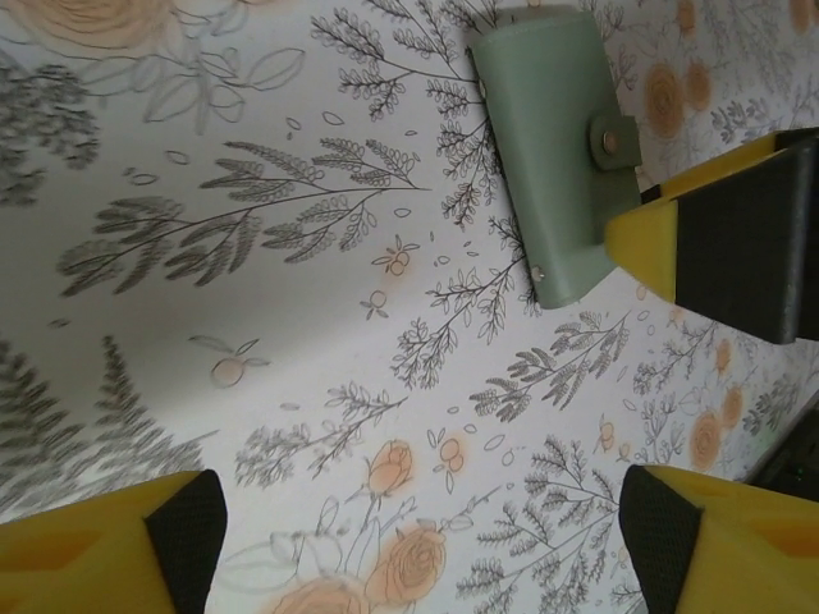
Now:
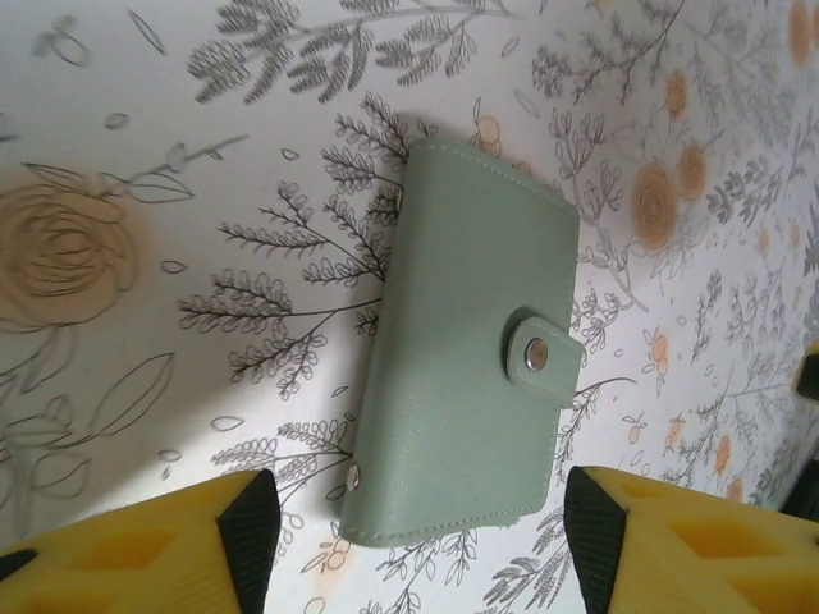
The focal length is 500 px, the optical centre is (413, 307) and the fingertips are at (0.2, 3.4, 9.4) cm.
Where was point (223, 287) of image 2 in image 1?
[340, 19]
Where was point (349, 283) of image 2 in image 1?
[424, 55]
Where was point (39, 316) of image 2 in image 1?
out of view
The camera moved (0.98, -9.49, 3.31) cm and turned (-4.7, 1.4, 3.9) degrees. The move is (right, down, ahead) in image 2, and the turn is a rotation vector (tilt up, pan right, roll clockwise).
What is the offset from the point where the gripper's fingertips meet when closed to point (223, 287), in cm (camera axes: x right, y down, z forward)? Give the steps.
Match in image 1: (340, 19)
Lens distortion: small
Corrected for the turn = (340, 19) rotated by (4.7, -1.4, -3.9) degrees = (301, -33)
Parallax in y = -33 - 287 = -320 px
Pixels from centre = -33 - 307 = -340 px
Depth = (focal length · move down - pixels from centre · move ahead) / parallax = (500 · (-9.49) - (-340) · 3.31) / (-320) = (-4745 - (-1125.4)) / (-320) = -3619.6 / (-320) = 11.3 cm
Right of the camera = (x - centre x) · depth / focal length = (223 - 413) · 11.3 / 500 = -4.3 cm
Down from the camera = (y - centre y) · depth / focal length = (287 - 307) · 11.3 / 500 = -0.5 cm
From the fingertips = (right, down, depth) - fingertips = (-4.3, -0.5, 11.3) - (0.2, 3.4, 9.4) = (-4.5, -3.9, 1.9) cm
Is that point where the fingertips would close? no
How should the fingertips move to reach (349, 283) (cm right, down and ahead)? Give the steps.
Match in image 1: (424, 55)
Lens distortion: small
Corrected for the turn = (424, 55) rotated by (4.7, -1.4, -3.9) degrees = (393, 1)
Parallax in y = 1 - 283 = -282 px
Pixels from centre = 1 - 307 = -306 px
Depth = (focal length · move down - pixels from centre · move ahead) / parallax = (500 · (-9.49) - (-306) · 3.31) / (-282) = (-4745 - (-1012.86)) / (-282) = -3732.14 / (-282) = 13.2 cm
Right of the camera = (x - centre x) · depth / focal length = (349 - 413) · 13.2 / 500 = -1.7 cm
Down from the camera = (y - centre y) · depth / focal length = (283 - 307) · 13.2 / 500 = -0.6 cm
From the fingertips = (right, down, depth) - fingertips = (-1.7, -0.6, 13.2) - (0.2, 3.4, 9.4) = (-1.9, -4.0, 3.8) cm
Is that point where the fingertips would close? no
